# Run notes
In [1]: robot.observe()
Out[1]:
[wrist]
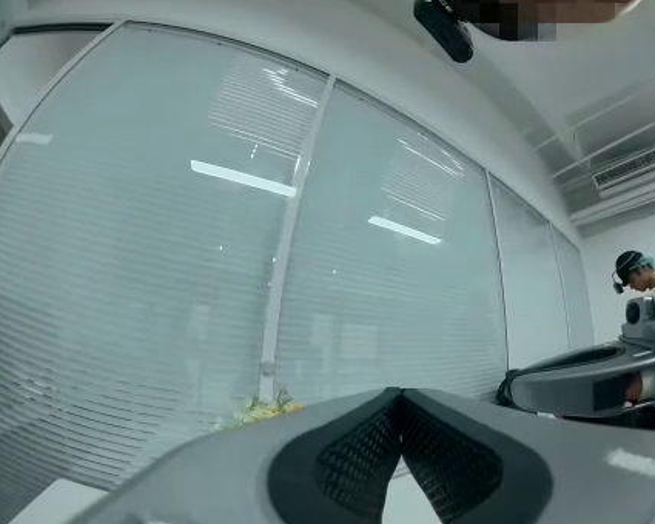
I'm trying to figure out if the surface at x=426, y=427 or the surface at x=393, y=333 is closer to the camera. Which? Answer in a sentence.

When the surface at x=426, y=427 and the surface at x=393, y=333 are compared by distance to the camera, the closer is the surface at x=426, y=427.

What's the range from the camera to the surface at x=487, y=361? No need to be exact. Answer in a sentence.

Along the camera's viewing axis, the surface at x=487, y=361 is 82 centimetres out.

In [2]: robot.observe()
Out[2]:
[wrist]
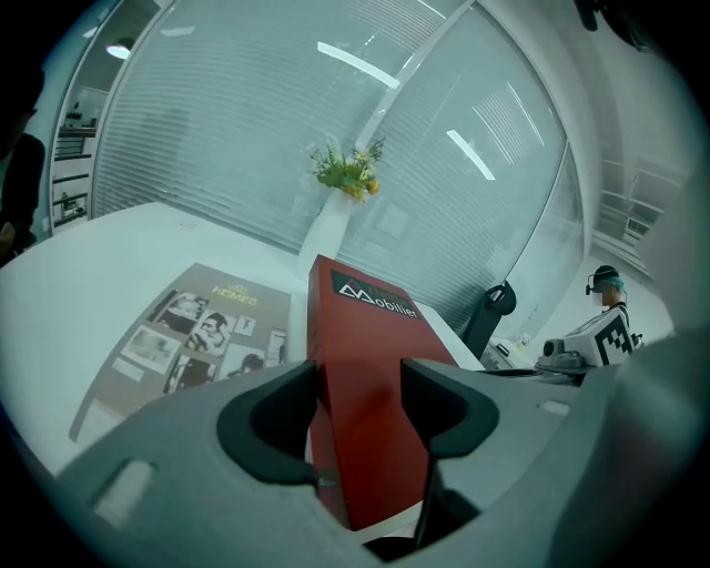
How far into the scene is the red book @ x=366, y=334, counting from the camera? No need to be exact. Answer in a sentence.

The photo places the red book @ x=366, y=334 at a depth of 13 centimetres.

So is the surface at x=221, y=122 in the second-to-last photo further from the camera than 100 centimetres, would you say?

no

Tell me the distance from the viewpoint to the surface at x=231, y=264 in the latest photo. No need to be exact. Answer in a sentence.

In camera coordinates, the surface at x=231, y=264 in the latest photo has a depth of 32 centimetres.

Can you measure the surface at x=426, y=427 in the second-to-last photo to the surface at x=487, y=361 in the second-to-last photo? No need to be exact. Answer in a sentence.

The 3D distance between the surface at x=426, y=427 in the second-to-last photo and the surface at x=487, y=361 in the second-to-last photo comes to 108 centimetres.

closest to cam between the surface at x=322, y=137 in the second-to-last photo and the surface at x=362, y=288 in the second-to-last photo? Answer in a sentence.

Looking at the surface at x=322, y=137 in the second-to-last photo and the surface at x=362, y=288 in the second-to-last photo, what sits nearer the lens is the surface at x=362, y=288 in the second-to-last photo.

